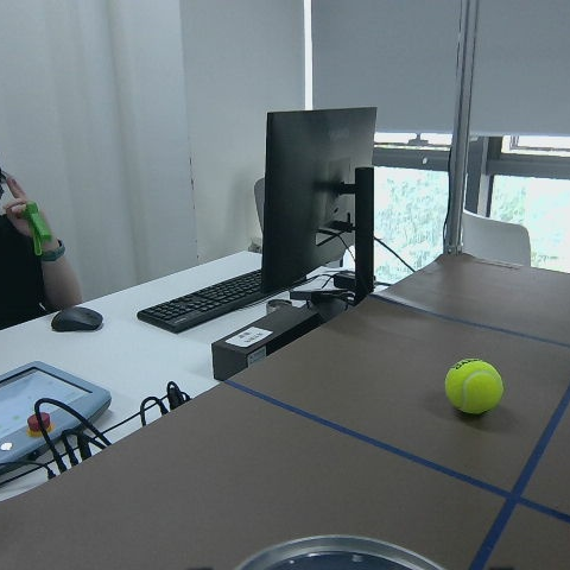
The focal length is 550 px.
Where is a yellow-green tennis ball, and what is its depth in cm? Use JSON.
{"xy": [473, 380], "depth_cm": 65.6}
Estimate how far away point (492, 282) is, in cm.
115.6
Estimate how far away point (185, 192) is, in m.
2.29
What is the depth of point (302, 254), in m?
1.09
